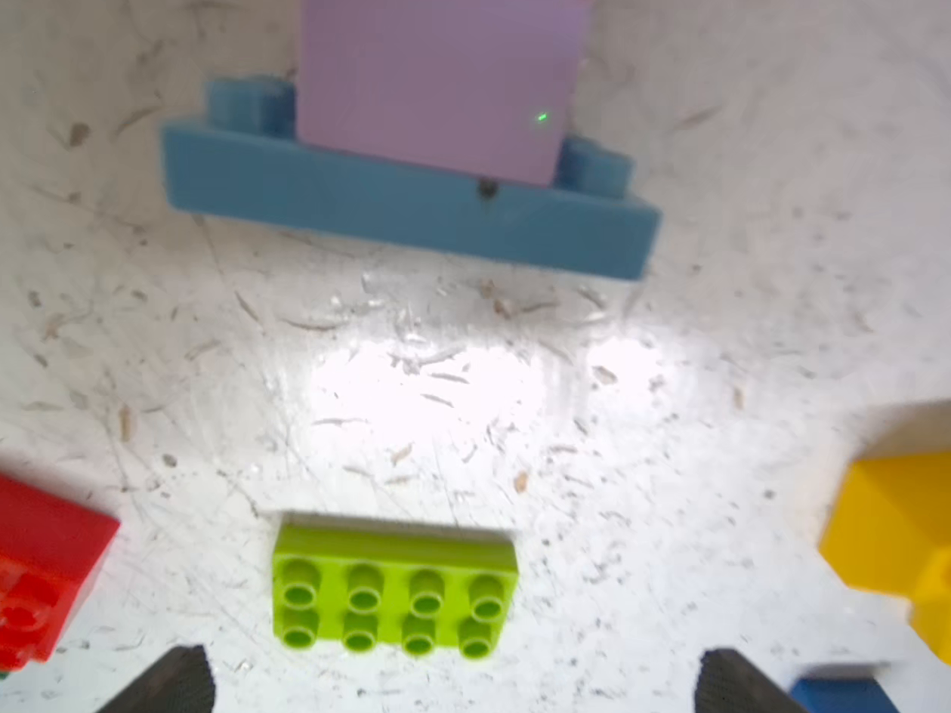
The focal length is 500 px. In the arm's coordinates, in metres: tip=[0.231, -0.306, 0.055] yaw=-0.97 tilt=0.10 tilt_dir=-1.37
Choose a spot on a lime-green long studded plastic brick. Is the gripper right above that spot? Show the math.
Lime-green long studded plastic brick: at (368, 586)
Spot straight below the gripper: (438, 512)
Offset right in the image ≈ -0.018 m
Offset up in the image ≈ -0.011 m
Image right, in the arm's axes = (cos(yaw), sin(yaw)) = (cos(-0.97), sin(-0.97)) = (0.565, -0.825)
Image up, in the arm's axes = (-sin(yaw), cos(yaw)) = (0.825, 0.565)
Move = offset right × image right + offset up × image up = -0.018 × (0.565, -0.825) + (-0.011) × (0.825, 0.565) = (-0.019, 0.009) m
Goal = tip + move = (0.231, -0.306) + (-0.019, 0.009) = (0.212, -0.297) m
Distance to move = √((-0.019)² + 0.009²) = 0.021 m
Lined up (within 0.02 m)? 0.021 ≥ 0.02, so no
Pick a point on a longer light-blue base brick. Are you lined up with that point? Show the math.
Longer light-blue base brick: at (242, 171)
Spot straight below the gripper: (438, 512)
Offset right in the image ≈ -0.025 m
Offset up in the image ≈ 0.082 m
Image right, in the arm's axes = (cos(yaw), sin(yaw)) = (cos(-0.97), sin(-0.97)) = (0.565, -0.825)
Image up, in the arm's axes = (-sin(yaw), cos(yaw)) = (0.825, 0.565)
Move = offset right × image right + offset up × image up = -0.025 × (0.565, -0.825) + 0.082 × (0.825, 0.565) = (0.054, 0.067) m
Goal = tip + move = (0.231, -0.306) + (0.054, 0.067) = (0.285, -0.239) m
Distance to move = √(0.054² + 0.067²) = 0.086 m
Lined up (within 0.02 m)? 0.086 ≥ 0.02, so no
